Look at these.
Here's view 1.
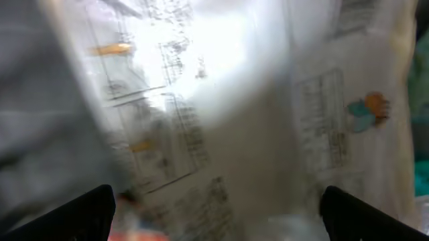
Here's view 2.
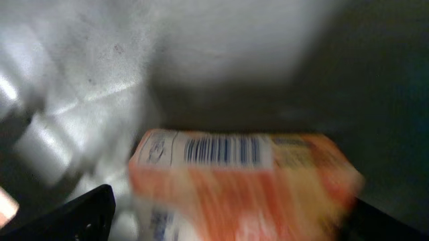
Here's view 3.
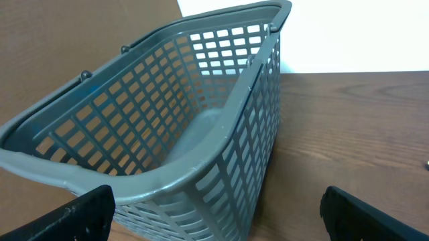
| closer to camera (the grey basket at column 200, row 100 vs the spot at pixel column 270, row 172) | spot at pixel column 270, row 172 |
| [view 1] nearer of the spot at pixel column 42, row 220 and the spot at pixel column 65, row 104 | spot at pixel column 42, row 220 |
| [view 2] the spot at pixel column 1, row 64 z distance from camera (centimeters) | 10.1 |
